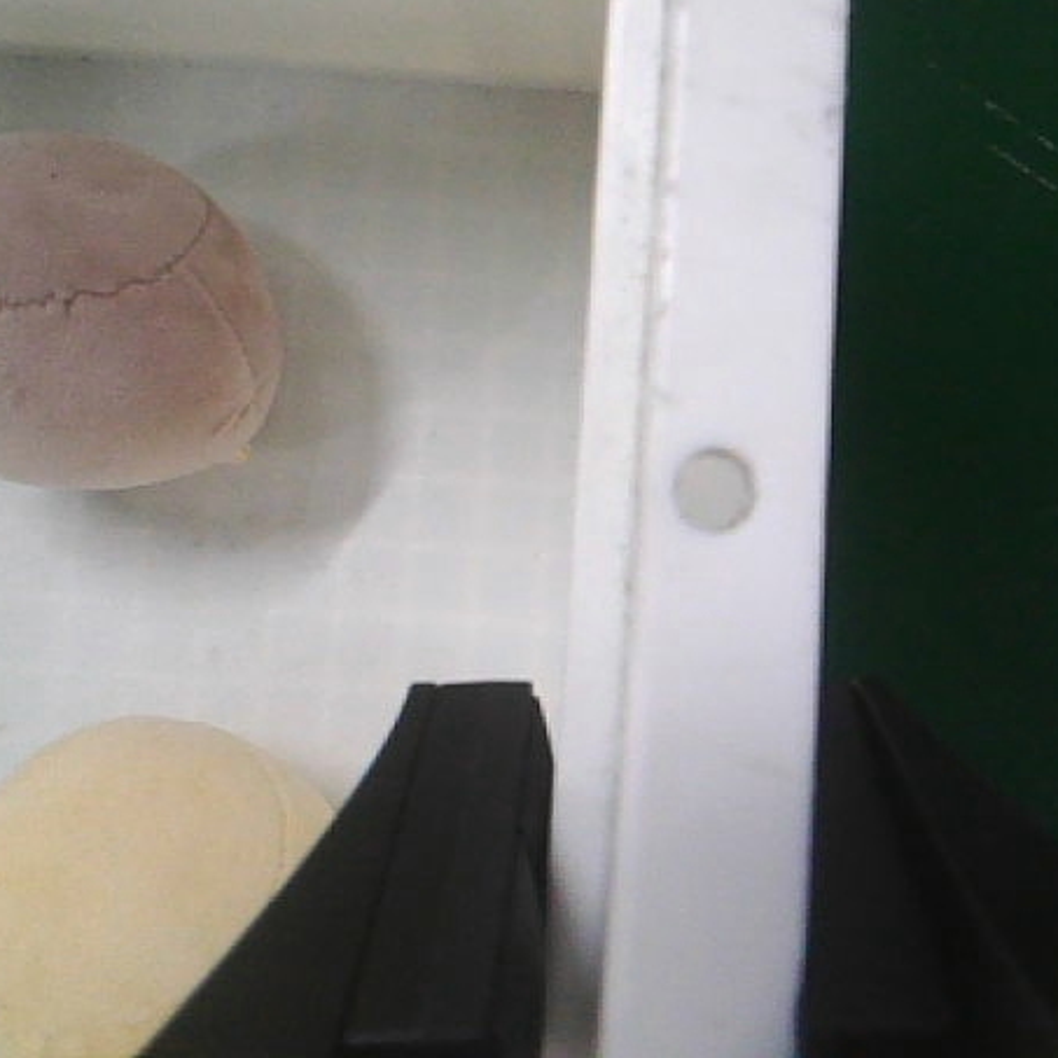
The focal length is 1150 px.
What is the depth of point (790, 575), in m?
0.086
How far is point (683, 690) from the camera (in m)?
0.085
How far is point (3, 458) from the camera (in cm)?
24.0
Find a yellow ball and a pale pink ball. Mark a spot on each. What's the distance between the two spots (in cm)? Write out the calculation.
Yellow ball: pixel (106, 893), depth ≈ 22.2 cm
Pale pink ball: pixel (68, 311), depth ≈ 22.8 cm
Offset across the image ≈ 11.2 cm
Depth offset = 22.8 − 22.2 = 0.6 cm
Total distance = √(offset across the image² + depth offset²) = √(11.2² + 0.6²) = 11.2 cm
